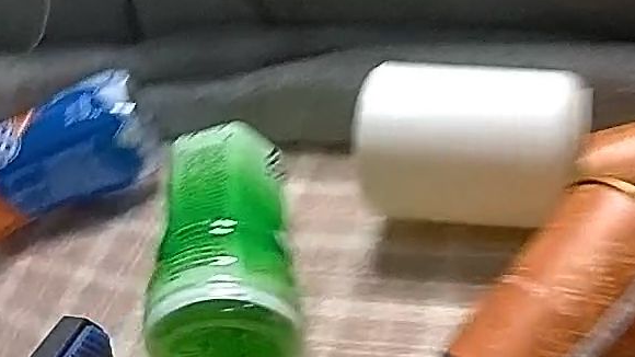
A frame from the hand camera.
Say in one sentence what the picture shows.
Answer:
It is a blurry close view of a few brightly colored household-looking objects on a checked surface.
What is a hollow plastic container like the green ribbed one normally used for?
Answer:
Holding things, such as liquids
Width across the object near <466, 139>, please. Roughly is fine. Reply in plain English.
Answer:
96 mm, roughly.
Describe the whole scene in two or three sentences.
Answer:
Several colorful objects lie on a pale checked surface, including a green ribbed container, a white cylinder, a blue and orange item and a shiny orange object. A grey, fabric-like area runs along the back. The picture is blurred, as if something was moving.
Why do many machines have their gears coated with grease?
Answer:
Grease reduces friction and wear between the moving teeth.
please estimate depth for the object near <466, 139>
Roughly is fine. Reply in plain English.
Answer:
278 mm or so.
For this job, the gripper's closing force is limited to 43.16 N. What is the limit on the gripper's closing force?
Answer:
43.16 N
